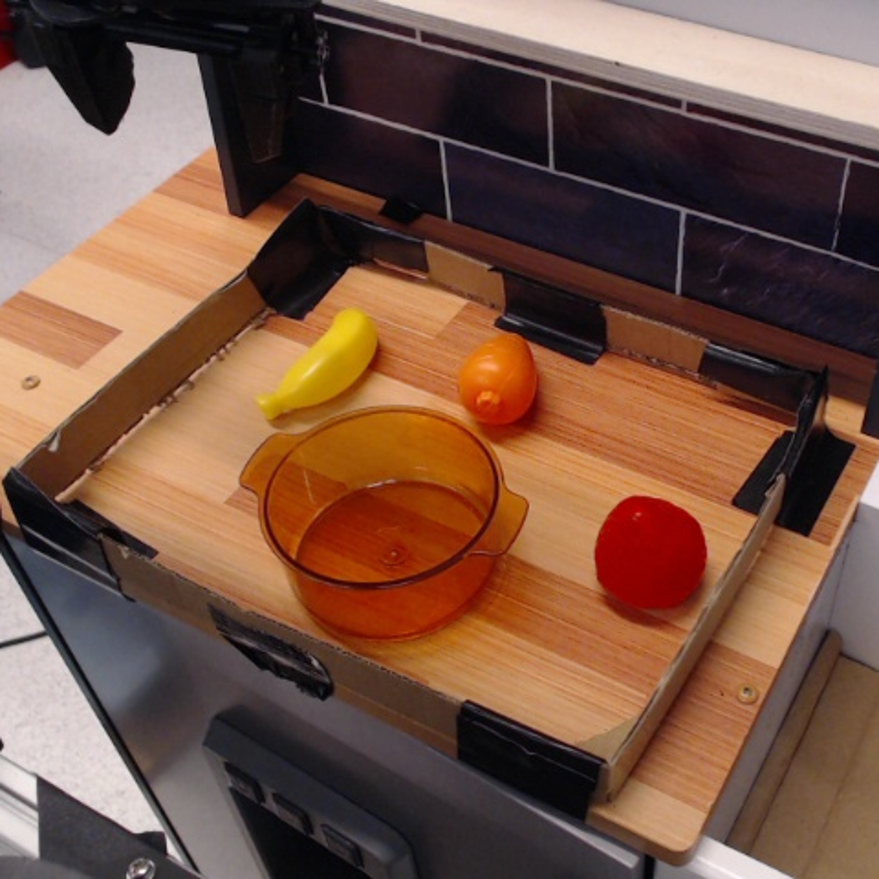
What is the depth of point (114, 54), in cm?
37.7
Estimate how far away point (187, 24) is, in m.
0.35
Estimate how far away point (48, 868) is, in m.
0.25
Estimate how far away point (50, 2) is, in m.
0.34
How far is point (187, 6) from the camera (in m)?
0.33
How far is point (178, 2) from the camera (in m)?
0.33
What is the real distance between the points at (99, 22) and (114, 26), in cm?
0.5
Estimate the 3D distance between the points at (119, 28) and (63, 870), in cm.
24.9
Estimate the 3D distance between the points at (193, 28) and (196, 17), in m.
0.005
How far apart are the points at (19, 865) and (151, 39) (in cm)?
24.5
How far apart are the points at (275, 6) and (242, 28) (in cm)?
2.4
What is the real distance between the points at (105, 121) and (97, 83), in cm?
1.5
